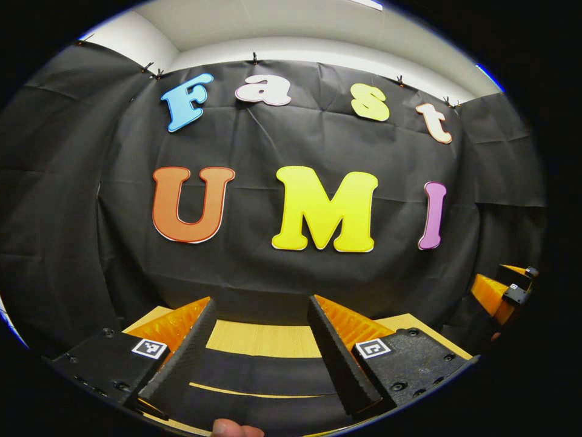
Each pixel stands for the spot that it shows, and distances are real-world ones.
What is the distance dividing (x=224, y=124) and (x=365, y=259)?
73.4 cm

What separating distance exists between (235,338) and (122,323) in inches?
23.23

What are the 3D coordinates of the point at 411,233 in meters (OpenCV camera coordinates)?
(0.477, 0.062, 0.654)

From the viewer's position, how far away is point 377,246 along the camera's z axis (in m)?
0.637

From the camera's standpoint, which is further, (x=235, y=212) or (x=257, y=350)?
(x=235, y=212)

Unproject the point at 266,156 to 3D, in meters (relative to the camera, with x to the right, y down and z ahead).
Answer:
(-0.076, -0.230, 0.605)

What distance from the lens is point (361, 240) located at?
0.627 m

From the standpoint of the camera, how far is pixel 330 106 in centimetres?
63.2

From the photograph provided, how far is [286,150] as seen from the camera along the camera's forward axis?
60.4cm

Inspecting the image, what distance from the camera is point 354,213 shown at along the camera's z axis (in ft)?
2.046

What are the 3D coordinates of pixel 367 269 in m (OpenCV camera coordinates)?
(0.275, 0.203, 0.633)

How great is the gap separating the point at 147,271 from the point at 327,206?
27.08 inches

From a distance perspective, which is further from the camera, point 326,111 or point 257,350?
point 326,111

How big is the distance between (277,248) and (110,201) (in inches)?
26.32

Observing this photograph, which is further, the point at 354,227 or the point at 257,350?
the point at 354,227

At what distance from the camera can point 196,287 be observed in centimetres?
56.5

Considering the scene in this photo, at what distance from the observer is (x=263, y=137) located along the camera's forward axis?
59.7cm

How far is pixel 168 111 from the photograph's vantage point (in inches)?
21.39

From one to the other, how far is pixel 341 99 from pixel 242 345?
1.040m

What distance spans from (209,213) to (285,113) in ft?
1.567

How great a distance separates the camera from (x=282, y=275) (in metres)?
0.600
